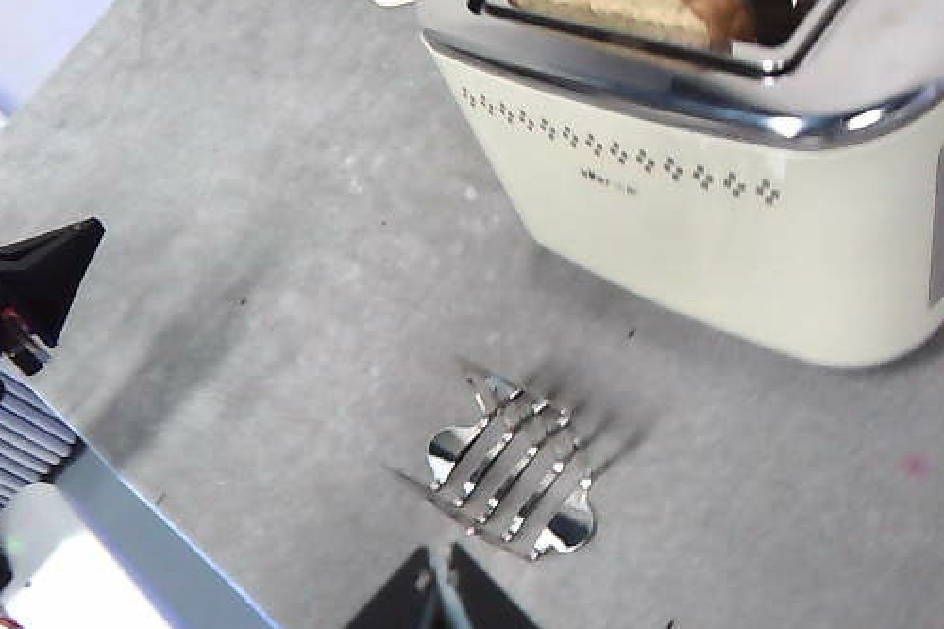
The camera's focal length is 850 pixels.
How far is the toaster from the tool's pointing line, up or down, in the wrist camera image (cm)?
Up: 3.3 centimetres
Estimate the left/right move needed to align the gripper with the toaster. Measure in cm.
Right: 13.1 centimetres
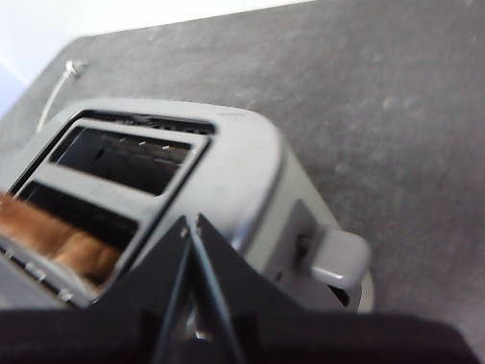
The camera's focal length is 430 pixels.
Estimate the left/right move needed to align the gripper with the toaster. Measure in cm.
Right: 1.4 centimetres
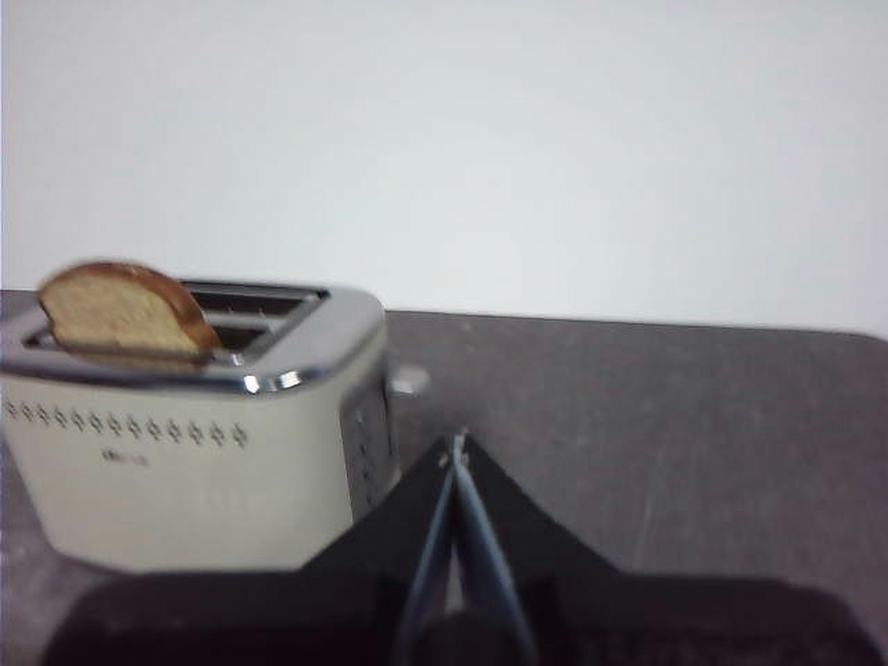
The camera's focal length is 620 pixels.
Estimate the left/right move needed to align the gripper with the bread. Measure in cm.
Left: 21.3 centimetres
